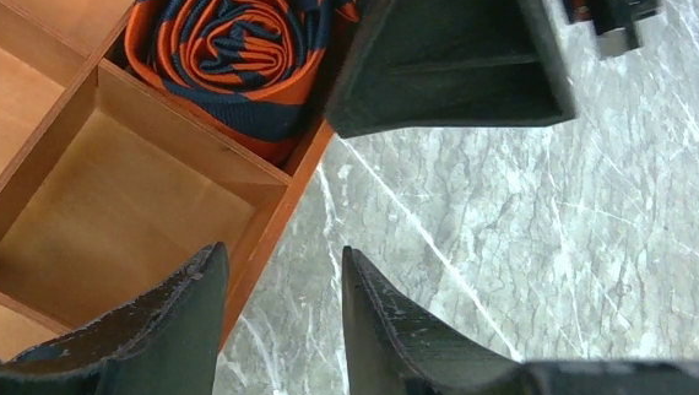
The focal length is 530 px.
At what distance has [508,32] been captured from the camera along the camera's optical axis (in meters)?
0.140

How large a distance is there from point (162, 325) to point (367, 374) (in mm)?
34

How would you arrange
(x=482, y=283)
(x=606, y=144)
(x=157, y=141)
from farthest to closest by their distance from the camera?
1. (x=606, y=144)
2. (x=482, y=283)
3. (x=157, y=141)

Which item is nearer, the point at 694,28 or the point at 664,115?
the point at 664,115

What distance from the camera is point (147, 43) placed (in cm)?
18.5

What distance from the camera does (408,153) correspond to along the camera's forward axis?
285 mm

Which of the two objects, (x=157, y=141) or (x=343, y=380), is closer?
(x=157, y=141)

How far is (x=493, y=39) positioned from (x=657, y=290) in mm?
272

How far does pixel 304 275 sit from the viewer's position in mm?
246

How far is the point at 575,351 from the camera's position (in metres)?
0.305

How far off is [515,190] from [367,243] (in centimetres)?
10.2

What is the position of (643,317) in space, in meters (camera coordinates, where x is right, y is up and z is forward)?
(0.176, -0.072, 0.333)

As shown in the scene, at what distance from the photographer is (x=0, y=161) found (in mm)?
197

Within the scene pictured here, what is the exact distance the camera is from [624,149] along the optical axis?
358 millimetres

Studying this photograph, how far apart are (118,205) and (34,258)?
0.123ft

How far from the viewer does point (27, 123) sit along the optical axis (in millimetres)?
204

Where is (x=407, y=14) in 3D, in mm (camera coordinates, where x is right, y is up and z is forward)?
(15, 49, 144)

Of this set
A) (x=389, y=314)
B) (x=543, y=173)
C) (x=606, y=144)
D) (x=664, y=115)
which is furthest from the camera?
(x=664, y=115)

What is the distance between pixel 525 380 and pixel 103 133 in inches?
8.60

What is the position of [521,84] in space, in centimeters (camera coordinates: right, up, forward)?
(4.8, 3.2, 15.4)

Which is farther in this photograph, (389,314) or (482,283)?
(482,283)

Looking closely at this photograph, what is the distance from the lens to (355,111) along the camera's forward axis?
0.577 ft

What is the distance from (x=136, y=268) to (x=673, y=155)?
355mm
